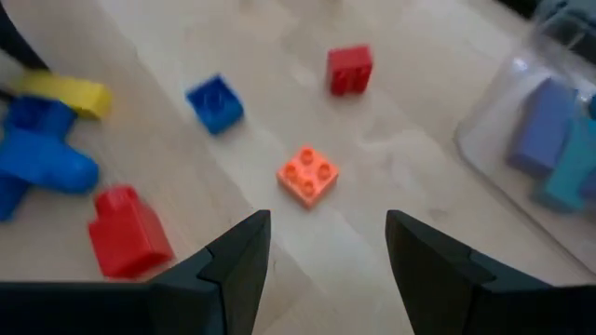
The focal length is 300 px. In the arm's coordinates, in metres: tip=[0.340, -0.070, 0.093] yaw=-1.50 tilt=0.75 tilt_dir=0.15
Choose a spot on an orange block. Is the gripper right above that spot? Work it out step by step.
Orange block: pixel (307, 174)
Going straight down, the gripper lands at: (327, 254)
Error right in the image ≈ -0.011 m
Error up in the image ≈ 0.051 m
Image right, in the arm's axes = (cos(yaw), sin(yaw)) = (cos(-1.50), sin(-1.50)) = (0.071, -0.997)
Image up, in the arm's axes = (-sin(yaw), cos(yaw)) = (0.997, 0.071)
Move = error right × image right + error up × image up = -0.011 × (0.071, -0.997) + 0.051 × (0.997, 0.071) = (0.050, 0.015) m
New position = tip + move = (0.340, -0.070) + (0.050, 0.015) = (0.390, -0.055) m
Length of the move = √(0.050² + 0.015²) = 0.052 m
Lined up (within 0.02 m)? 0.052 ≥ 0.02, so no
